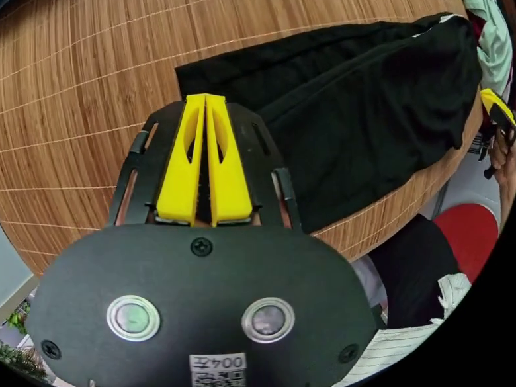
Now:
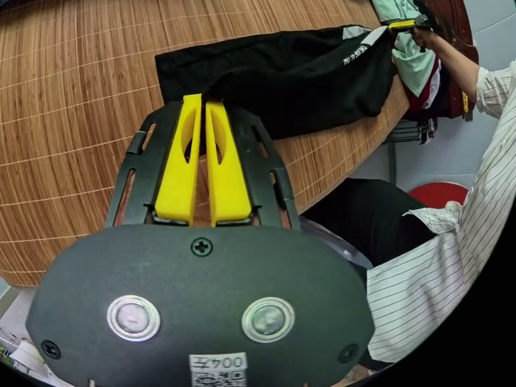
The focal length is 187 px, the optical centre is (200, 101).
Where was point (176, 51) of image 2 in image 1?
[212, 59]
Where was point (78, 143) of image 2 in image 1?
[87, 182]
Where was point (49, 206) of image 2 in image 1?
[69, 232]
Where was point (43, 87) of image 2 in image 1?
[44, 111]
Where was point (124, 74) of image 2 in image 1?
[132, 96]
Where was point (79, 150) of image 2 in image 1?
[89, 189]
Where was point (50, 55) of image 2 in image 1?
[46, 70]
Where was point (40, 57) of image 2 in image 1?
[36, 73]
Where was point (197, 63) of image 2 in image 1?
[245, 77]
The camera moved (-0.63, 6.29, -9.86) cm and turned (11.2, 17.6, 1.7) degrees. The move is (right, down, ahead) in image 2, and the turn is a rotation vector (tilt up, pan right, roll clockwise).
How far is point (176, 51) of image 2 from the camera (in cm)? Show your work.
Same point in image 1: (212, 59)
Lens distortion: small
With the camera's turn undone = (212, 59) rotated by (-11.2, -17.6, -1.7) degrees = (153, 96)
Shift in y = 96 - 51 = 45 px
Pixels from centre = 96 - 101 = -5 px
Depth = (focal length · move down - pixels from centre · move ahead) / shift = (187 · 6.29 - (-5) · (-9.86)) / 45 = (1176.23 - 49.3) / 45 = 1126.93 / 45 = 25.0 cm
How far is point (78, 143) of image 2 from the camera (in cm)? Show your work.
Same point in image 1: (87, 182)
Lens distortion: too large to triangulate
Estimated depth ≈ 20.1 cm
